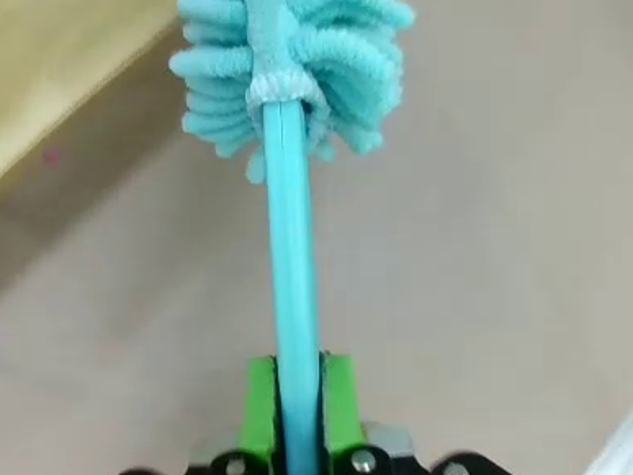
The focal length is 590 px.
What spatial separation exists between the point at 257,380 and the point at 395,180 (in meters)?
0.318

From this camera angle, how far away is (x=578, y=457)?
0.417 meters

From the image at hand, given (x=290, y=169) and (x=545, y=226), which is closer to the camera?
(x=290, y=169)

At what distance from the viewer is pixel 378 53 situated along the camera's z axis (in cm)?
13.4

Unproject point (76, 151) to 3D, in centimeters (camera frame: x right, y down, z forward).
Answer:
(-17.4, -6.2, 40.5)

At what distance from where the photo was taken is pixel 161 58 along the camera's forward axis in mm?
427

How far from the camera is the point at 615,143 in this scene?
1.547 feet

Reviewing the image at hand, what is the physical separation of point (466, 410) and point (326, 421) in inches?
12.66

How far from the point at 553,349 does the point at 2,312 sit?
1.337ft

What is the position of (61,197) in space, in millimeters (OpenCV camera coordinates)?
(-181, -28, 397)

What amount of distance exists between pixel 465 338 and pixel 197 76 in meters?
0.333

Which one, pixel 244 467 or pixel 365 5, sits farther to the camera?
pixel 365 5

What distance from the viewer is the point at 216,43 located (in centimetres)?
13.8

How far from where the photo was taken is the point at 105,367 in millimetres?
381

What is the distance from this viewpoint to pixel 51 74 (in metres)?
0.248

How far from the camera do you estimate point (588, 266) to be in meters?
0.446

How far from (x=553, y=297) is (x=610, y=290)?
0.189ft

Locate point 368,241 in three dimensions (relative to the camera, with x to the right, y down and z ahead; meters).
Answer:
(0.038, 0.003, 0.424)

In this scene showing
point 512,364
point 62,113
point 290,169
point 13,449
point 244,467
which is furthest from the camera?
point 512,364

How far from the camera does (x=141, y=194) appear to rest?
1.333 ft

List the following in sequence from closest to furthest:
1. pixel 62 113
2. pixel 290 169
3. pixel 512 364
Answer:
pixel 290 169 < pixel 62 113 < pixel 512 364

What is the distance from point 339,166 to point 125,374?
21.1 cm

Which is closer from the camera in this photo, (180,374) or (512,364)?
(180,374)
